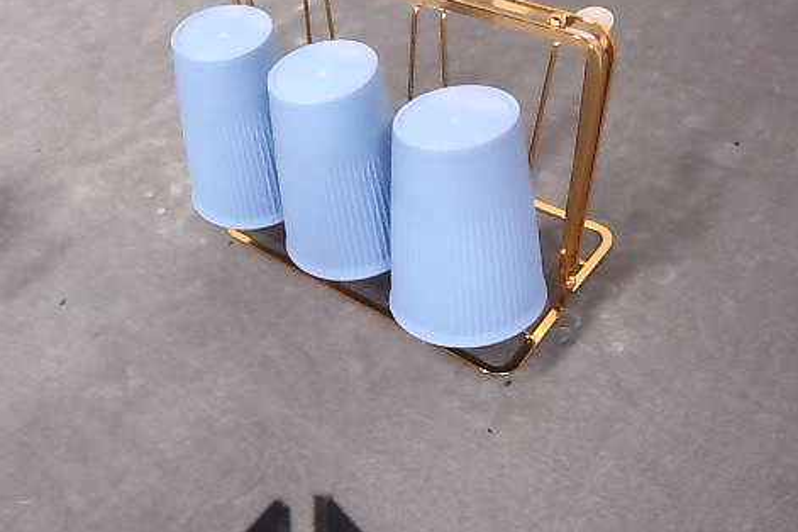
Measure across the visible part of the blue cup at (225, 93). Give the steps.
Physical size ≈ 12.3 cm
Endpoints: (224, 5), (227, 226)
Size in the image = √((227 - 224)² + (226 - 5)²) = 221 px
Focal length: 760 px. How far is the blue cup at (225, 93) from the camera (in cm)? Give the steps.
Distance = focal length × physical size / size in the image = 760 × 12.3 / 221 = 42.3 cm
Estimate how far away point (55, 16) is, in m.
0.76
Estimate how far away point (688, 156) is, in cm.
49.7
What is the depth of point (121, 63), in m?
0.69
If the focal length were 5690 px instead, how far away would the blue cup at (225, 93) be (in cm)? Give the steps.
Distance = focal length × physical size / size in the image = 5690 × 12.3 / 221 = 316.7 cm
